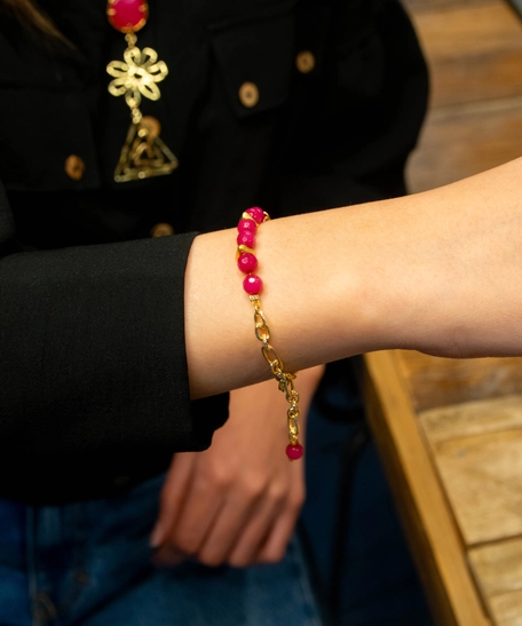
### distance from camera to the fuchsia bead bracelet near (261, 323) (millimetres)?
about 348 millimetres

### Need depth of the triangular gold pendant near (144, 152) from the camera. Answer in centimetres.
about 44.9 centimetres

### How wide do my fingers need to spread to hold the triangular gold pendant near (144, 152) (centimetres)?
about 3.0 centimetres

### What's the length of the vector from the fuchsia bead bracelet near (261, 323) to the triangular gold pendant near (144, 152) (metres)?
about 0.139 metres

